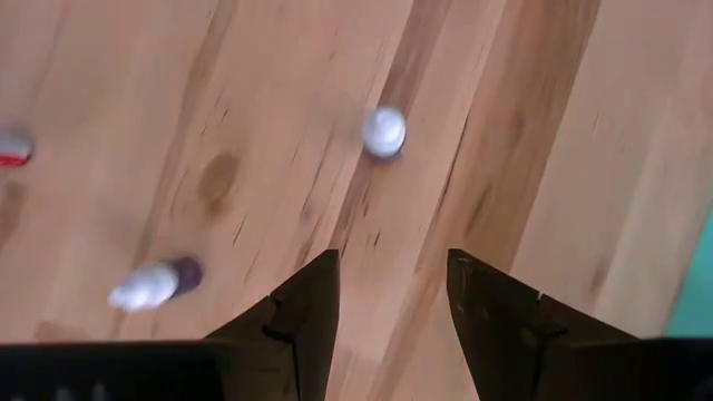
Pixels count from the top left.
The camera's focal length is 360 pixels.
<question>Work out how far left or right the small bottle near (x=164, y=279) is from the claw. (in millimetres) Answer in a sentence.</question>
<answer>Compared with the fingertips, the small bottle near (x=164, y=279) sits off to the side by 96 millimetres to the left.</answer>
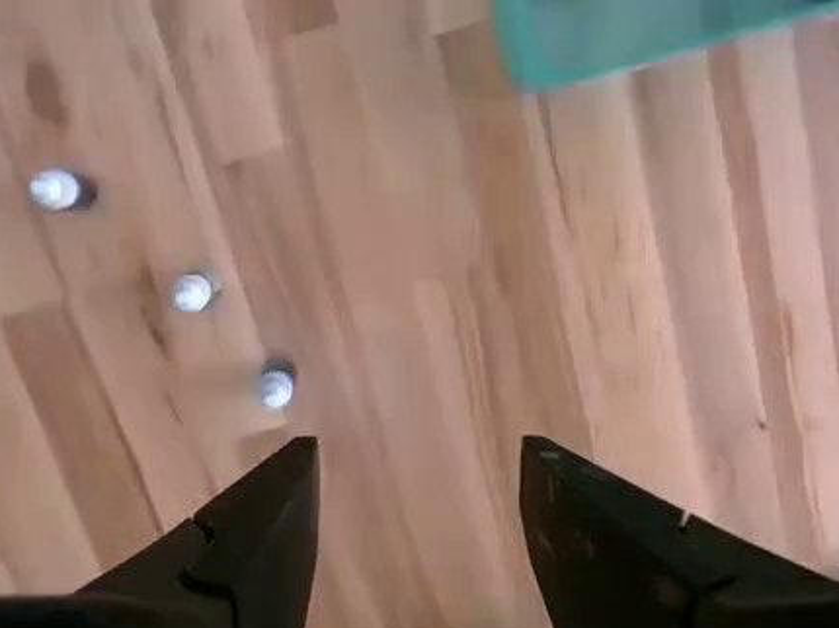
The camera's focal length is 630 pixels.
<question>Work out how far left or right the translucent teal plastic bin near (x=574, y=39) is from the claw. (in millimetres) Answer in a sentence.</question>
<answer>Compared with the fingertips, the translucent teal plastic bin near (x=574, y=39) sits off to the side by 97 millimetres to the right.</answer>
